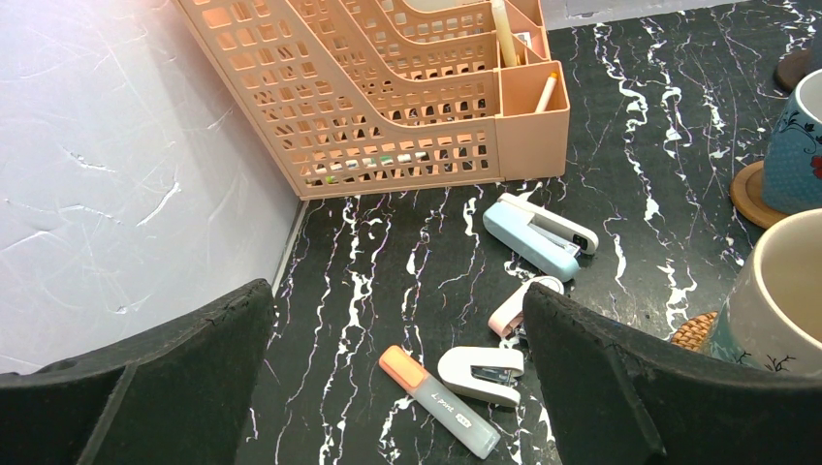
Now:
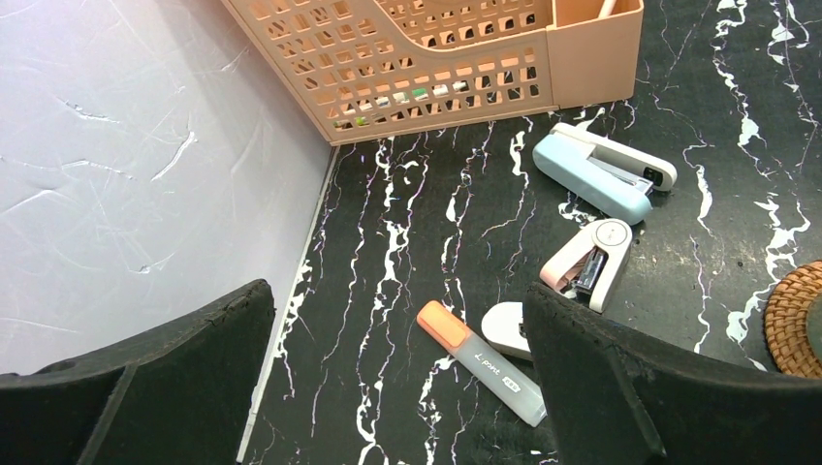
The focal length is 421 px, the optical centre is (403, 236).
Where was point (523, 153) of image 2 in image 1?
[475, 217]
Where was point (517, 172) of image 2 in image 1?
[469, 233]
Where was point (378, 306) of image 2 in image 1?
[342, 350]
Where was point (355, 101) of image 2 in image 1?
[327, 162]
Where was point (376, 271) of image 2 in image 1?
[341, 318]
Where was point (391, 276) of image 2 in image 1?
[355, 322]
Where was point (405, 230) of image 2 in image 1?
[369, 280]
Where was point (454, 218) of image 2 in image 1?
[413, 271]
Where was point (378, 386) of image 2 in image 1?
[341, 425]
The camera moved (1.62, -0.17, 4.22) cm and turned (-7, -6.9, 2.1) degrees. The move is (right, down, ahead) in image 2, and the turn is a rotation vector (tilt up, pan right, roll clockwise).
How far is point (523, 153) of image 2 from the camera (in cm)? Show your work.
Match in image 1: (475, 217)
Lens distortion: small
Without the rotation = (475, 217) rotated by (7, 6.9, -2.1) degrees = (528, 160)
Parallax in y = 160 - 153 = 7 px, too small to triangulate
Depth by eye ≈ 39.0 cm
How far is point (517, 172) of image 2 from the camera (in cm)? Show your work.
Match in image 1: (469, 233)
Lens distortion: small
Without the rotation = (469, 233) rotated by (7, 6.9, -2.1) degrees = (522, 177)
Parallax in x = 522 - 517 = 5 px, too small to triangulate
Depth by eye ≈ 38.2 cm
